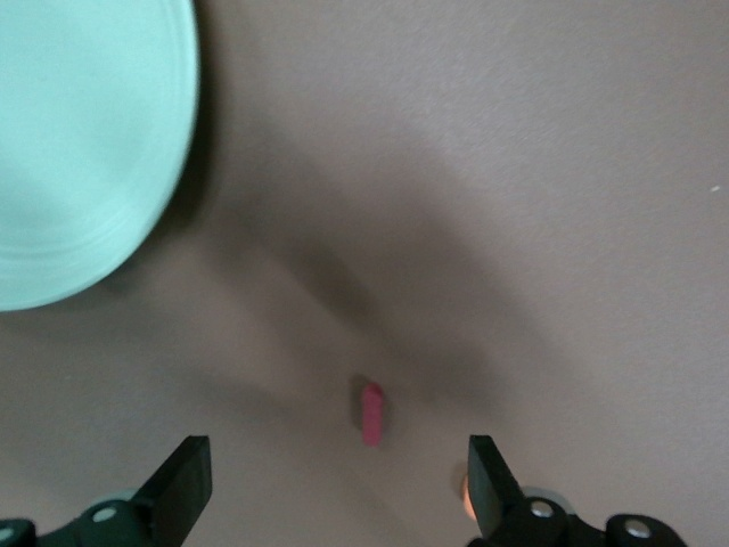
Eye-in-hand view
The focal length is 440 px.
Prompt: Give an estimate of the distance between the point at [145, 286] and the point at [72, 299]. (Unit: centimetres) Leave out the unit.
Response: 3.8

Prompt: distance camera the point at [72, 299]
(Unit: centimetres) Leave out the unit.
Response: 20.4

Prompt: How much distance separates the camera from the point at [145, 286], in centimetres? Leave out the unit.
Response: 19.8

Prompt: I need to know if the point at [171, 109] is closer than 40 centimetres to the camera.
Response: Yes

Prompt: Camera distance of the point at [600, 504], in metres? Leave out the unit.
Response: 0.208

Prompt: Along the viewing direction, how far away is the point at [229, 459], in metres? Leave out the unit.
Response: 0.220

